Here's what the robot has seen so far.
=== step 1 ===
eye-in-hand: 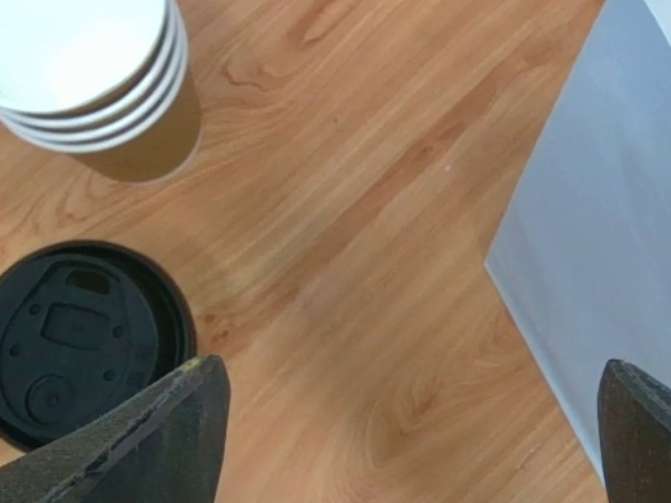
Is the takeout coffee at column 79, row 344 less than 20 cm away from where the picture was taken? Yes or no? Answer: No.
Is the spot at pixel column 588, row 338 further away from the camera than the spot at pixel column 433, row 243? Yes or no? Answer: No.
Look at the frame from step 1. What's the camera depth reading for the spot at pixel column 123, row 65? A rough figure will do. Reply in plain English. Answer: The camera is separated from the spot at pixel column 123, row 65 by 33 cm.
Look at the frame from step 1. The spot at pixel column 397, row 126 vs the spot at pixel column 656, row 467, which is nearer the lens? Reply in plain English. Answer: Of the spot at pixel column 397, row 126 and the spot at pixel column 656, row 467, the shallower in depth is the spot at pixel column 656, row 467.
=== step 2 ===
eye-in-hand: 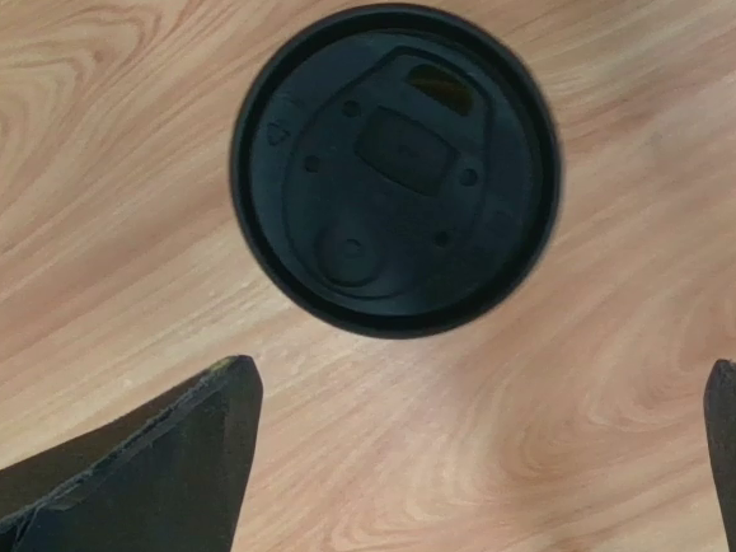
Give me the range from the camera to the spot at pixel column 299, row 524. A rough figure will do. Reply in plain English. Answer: In this image, the depth of the spot at pixel column 299, row 524 is roughly 34 cm.
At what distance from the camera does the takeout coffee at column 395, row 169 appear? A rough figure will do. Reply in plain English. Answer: Judging by eye, the takeout coffee at column 395, row 169 is 21 cm from the camera.
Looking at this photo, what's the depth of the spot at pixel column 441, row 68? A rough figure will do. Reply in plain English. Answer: The distance from the camera to the spot at pixel column 441, row 68 is 20 cm.
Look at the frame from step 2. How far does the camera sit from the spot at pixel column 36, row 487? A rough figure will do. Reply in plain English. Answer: The distance between the lens and the spot at pixel column 36, row 487 is 9 cm.
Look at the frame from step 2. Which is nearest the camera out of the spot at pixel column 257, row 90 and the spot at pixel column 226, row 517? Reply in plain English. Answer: Weighing the spot at pixel column 257, row 90 against the spot at pixel column 226, row 517 for camera distance, the nearer is the spot at pixel column 226, row 517.
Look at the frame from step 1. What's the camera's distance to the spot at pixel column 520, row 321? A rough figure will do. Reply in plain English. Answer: The estimated depth of the spot at pixel column 520, row 321 from the camera is 40 cm.
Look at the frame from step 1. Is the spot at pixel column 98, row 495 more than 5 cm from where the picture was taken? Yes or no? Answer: Yes.
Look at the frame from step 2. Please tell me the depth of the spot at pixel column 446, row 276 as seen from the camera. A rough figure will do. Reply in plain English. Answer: The camera is separated from the spot at pixel column 446, row 276 by 21 cm.
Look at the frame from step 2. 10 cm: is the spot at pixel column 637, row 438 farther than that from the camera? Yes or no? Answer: Yes.
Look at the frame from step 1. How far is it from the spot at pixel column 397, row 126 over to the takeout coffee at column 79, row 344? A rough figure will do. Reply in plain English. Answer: From the spot at pixel column 397, row 126 to the takeout coffee at column 79, row 344 it is 21 cm.
